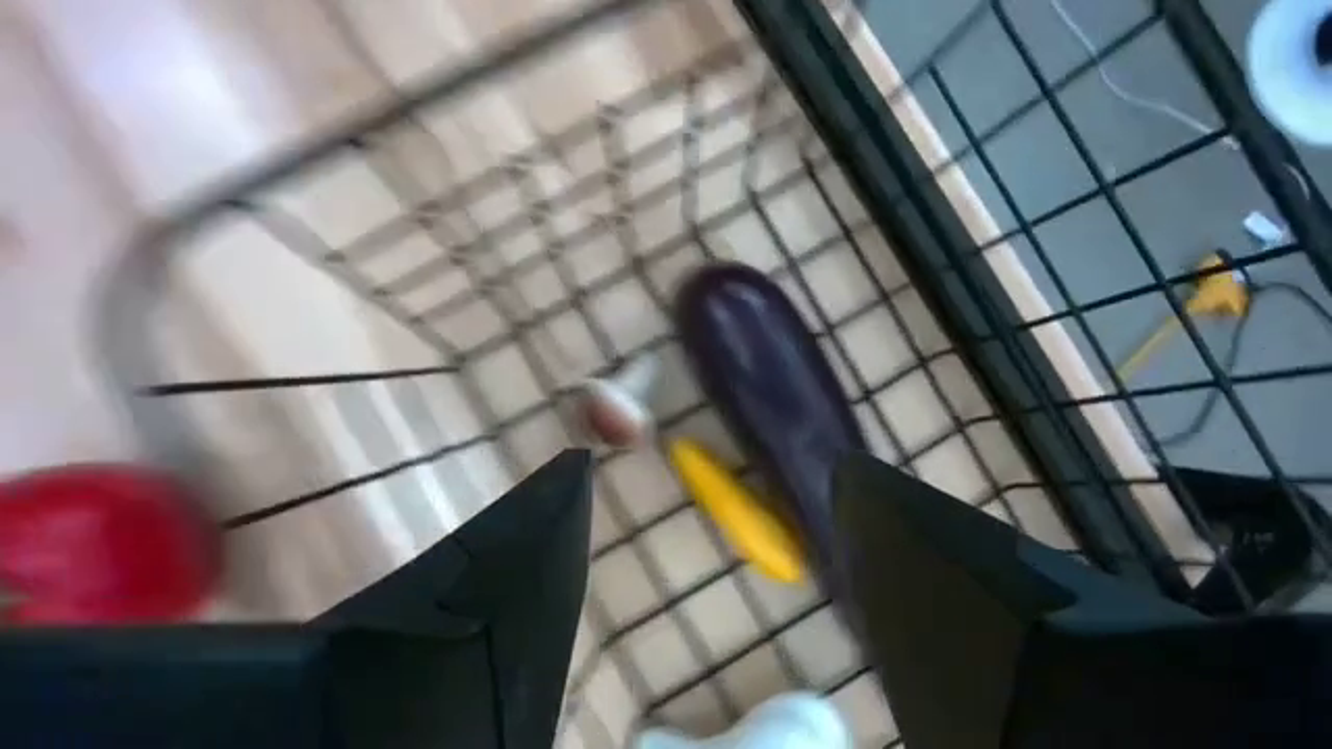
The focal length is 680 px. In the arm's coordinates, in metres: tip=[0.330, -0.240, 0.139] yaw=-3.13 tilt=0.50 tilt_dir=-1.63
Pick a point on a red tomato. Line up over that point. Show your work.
Red tomato: at (109, 539)
Going straight down, the gripper lands at: (678, 473)
Offset right in the image ≈ -0.158 m
Offset up in the image ≈ -0.018 m
Image right, in the arm's axes = (cos(yaw), sin(yaw)) = (cos(-3.13), sin(-3.13)) = (-1.000, -0.012)
Image up, in the arm's axes = (-sin(yaw), cos(yaw)) = (0.012, -1.000)
Move = offset right × image right + offset up × image up = -0.158 × (-1.000, -0.012) + (-0.018) × (0.012, -1.000) = (0.158, 0.020) m
New position = tip + move = (0.330, -0.240) + (0.158, 0.020) = (0.488, -0.220) m
Length of the move = √(0.158² + 0.020²) = 0.159 m
Lined up before the move (within 0.02 m)? 0.159 ≥ 0.02, so no
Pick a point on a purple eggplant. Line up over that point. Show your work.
Purple eggplant: at (752, 346)
Going straight down, the gripper lands at: (678, 473)
Offset right in the image ≈ 0.021 m
Offset up in the image ≈ 0.041 m
Image right, in the arm's axes = (cos(yaw), sin(yaw)) = (cos(-3.13), sin(-3.13)) = (-1.000, -0.012)
Image up, in the arm's axes = (-sin(yaw), cos(yaw)) = (0.012, -1.000)
Move = offset right × image right + offset up × image up = 0.021 × (-1.000, -0.012) + 0.041 × (0.012, -1.000) = (-0.021, -0.041) m
New position = tip + move = (0.330, -0.240) + (-0.021, -0.041) = (0.309, -0.281) m
Length of the move = √((-0.021)² + (-0.041)²) = 0.046 m
Lined up before the move (within 0.02 m)? 0.046 ≥ 0.02, so no
